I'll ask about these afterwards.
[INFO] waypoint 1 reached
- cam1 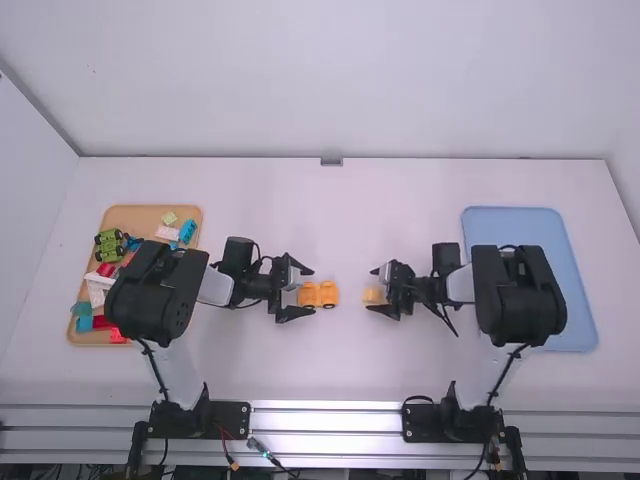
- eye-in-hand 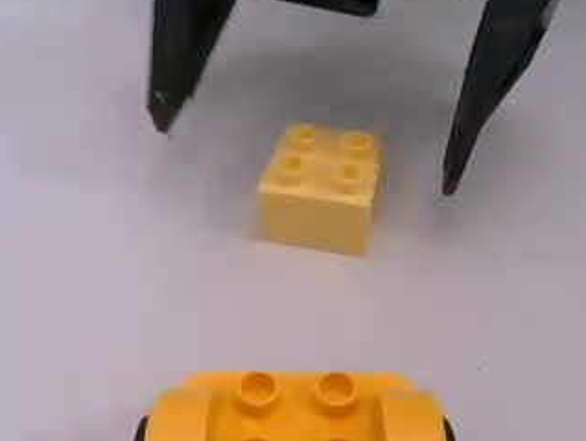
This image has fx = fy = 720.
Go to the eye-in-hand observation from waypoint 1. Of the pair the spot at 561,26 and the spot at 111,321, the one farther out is the spot at 561,26.
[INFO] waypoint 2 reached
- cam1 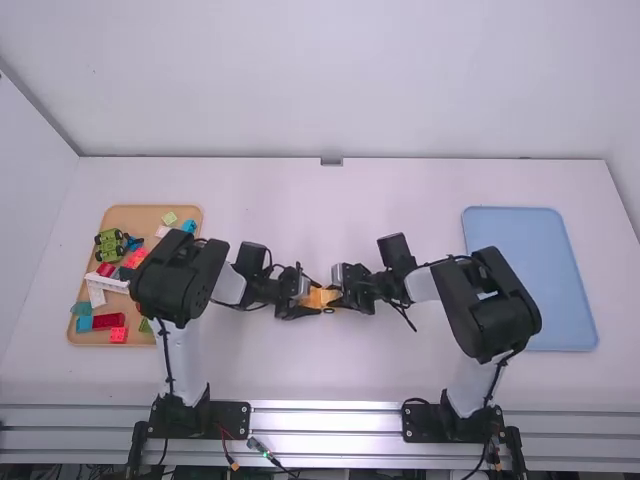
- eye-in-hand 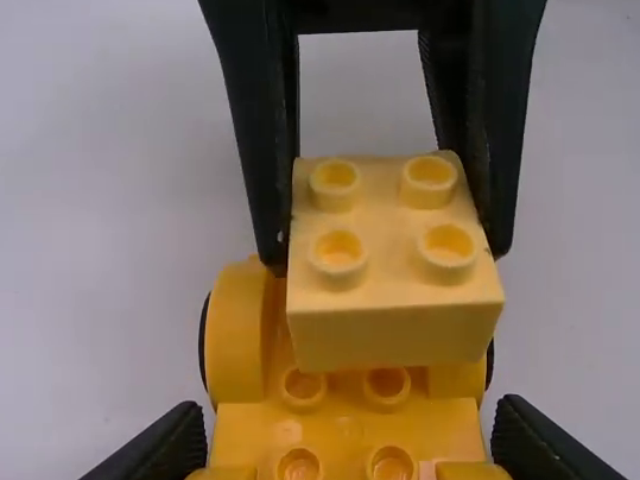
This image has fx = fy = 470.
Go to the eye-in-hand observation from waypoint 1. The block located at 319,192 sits 20.4 cm from the camera.
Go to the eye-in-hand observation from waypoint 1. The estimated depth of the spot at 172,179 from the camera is 24.1 cm.
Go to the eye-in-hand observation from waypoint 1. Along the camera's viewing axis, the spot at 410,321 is 19.4 cm out.
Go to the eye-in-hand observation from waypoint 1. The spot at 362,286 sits 20.4 cm from the camera.
